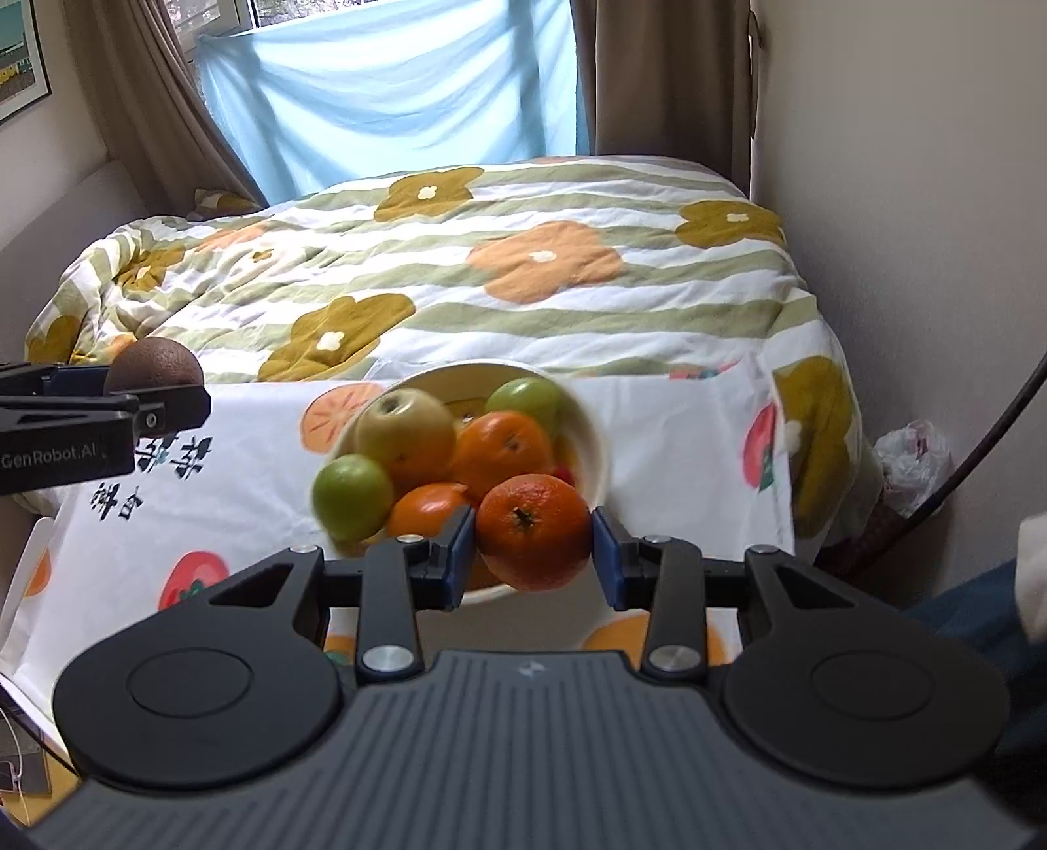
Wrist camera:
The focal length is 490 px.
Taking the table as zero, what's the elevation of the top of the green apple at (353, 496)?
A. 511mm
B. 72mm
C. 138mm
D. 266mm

B. 72mm

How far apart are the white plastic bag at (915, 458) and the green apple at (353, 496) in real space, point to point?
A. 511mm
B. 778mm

B. 778mm

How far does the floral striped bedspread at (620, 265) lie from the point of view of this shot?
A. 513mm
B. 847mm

B. 847mm

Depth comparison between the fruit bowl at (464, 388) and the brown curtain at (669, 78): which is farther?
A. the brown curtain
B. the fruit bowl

A. the brown curtain

